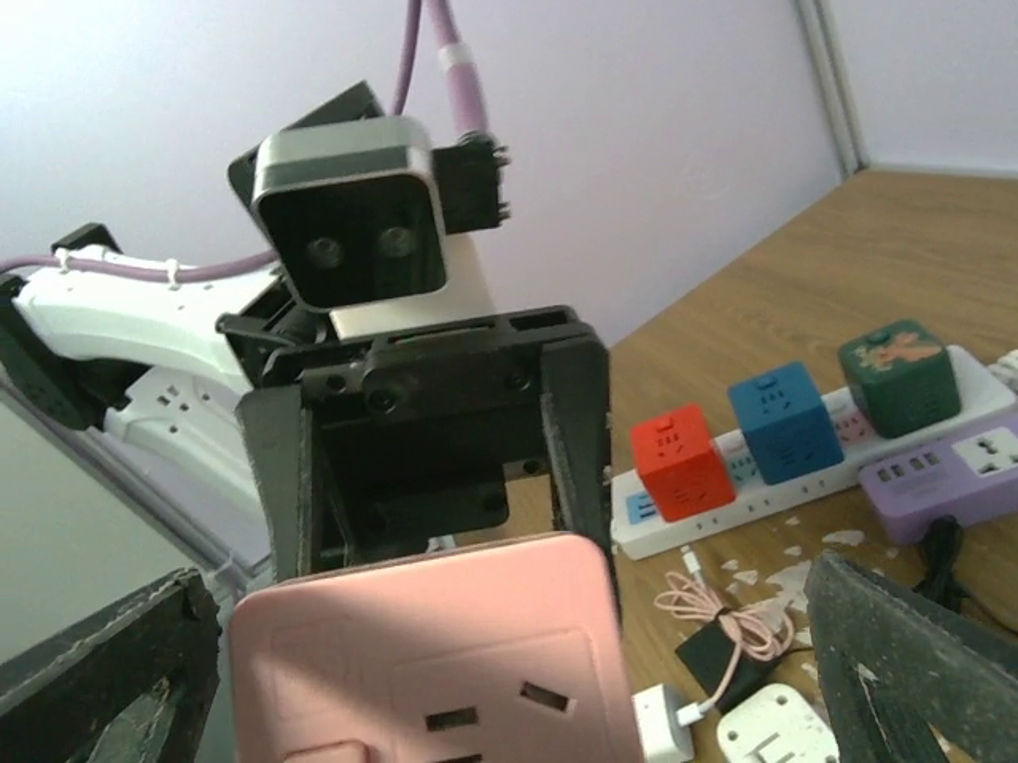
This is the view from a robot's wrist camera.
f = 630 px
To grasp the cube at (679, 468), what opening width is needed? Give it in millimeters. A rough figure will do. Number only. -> 58
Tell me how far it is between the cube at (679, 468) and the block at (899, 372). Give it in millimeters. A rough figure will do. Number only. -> 159
